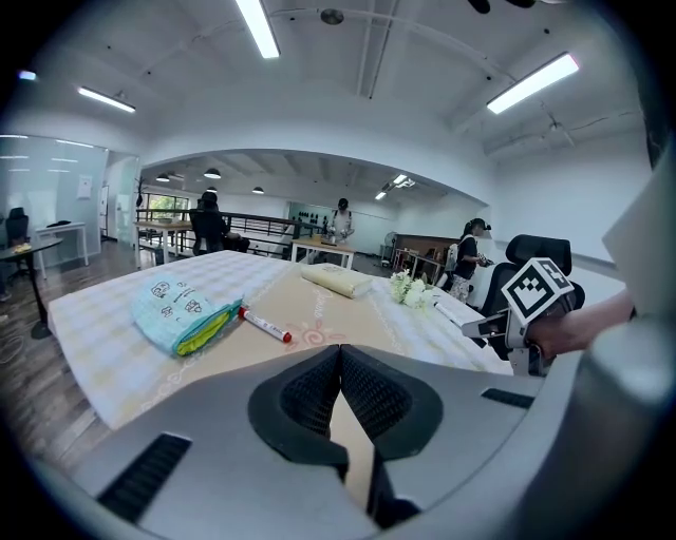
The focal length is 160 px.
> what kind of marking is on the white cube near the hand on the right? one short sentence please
it has a black and white square fiducial marker, a bit like a qr code.
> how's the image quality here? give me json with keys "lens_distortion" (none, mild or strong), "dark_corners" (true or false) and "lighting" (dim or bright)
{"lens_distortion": "strong", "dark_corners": true, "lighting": "bright"}
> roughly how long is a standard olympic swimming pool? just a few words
50 metres
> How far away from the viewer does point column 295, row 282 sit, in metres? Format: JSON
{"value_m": 0.53}
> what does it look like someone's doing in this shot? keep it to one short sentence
someone seems to be using hand-held grippers to handle or tidy items on a table.
